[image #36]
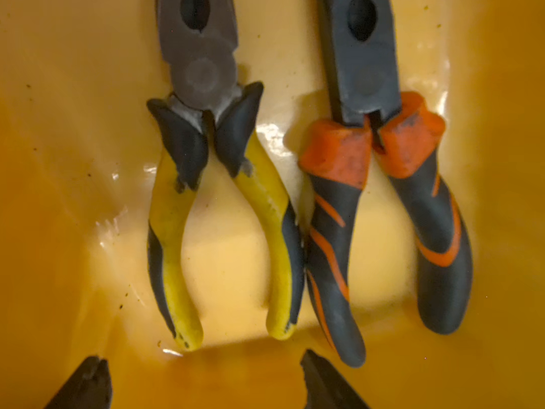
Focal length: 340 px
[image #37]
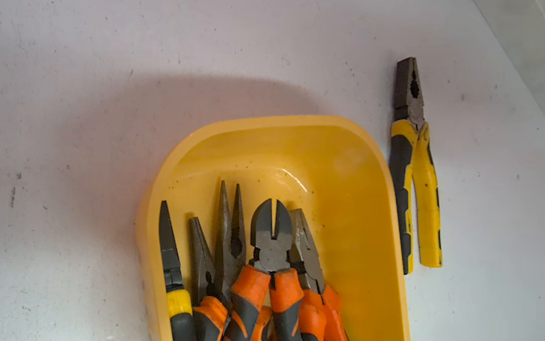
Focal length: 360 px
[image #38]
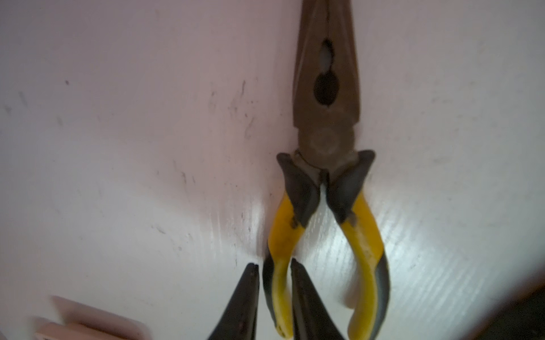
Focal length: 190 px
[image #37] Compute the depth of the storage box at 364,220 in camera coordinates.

26.3 cm or so.

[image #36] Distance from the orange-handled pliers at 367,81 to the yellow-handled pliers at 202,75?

Close to 4.7 cm.

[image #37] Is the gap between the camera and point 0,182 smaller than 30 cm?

yes

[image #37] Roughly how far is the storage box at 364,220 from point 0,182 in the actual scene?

It's about 22.7 cm.

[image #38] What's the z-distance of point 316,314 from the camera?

Looks like 6.2 cm.

